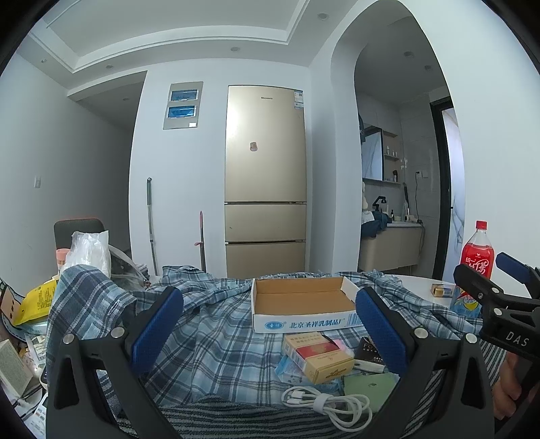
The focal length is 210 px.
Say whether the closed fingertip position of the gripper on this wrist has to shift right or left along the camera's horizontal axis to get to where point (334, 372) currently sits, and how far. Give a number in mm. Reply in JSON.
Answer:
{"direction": "right", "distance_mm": 75}

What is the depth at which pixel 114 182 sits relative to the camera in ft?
9.16

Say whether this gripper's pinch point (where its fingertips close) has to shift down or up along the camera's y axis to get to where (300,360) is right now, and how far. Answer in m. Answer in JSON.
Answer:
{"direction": "down", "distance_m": 0.127}

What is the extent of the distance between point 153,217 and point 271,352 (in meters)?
1.73

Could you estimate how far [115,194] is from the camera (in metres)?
2.85

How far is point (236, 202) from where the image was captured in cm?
126.1

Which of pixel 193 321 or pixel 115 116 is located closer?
pixel 193 321

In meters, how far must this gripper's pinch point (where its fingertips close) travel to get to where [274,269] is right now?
1.24

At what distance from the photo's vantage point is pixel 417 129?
1724 millimetres

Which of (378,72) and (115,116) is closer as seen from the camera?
(378,72)

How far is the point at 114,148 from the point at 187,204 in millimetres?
2532

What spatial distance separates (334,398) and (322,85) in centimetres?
199.6

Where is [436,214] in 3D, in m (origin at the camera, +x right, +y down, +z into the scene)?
(1.708, -0.138, 1.618)

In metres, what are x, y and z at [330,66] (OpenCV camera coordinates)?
(0.514, -1.356, 1.302)

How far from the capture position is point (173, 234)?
1.68 metres

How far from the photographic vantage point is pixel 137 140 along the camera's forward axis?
151.7 centimetres

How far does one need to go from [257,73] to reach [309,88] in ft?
1.81

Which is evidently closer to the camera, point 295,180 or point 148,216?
point 295,180

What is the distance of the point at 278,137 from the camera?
125.4cm

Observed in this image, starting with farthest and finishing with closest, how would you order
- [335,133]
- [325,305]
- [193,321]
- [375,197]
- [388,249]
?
[375,197], [388,249], [335,133], [325,305], [193,321]

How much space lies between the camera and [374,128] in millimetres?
1910

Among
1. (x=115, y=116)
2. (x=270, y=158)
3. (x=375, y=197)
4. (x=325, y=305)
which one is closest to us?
(x=325, y=305)

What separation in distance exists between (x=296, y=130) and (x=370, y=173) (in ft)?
4.04

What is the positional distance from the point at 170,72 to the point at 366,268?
2.64m

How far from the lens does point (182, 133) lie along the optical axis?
159.4 cm

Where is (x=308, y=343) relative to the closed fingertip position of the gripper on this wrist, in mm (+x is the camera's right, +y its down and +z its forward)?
(52, 118, 111)

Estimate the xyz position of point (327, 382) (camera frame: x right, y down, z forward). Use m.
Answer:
(0.072, 0.194, 0.200)
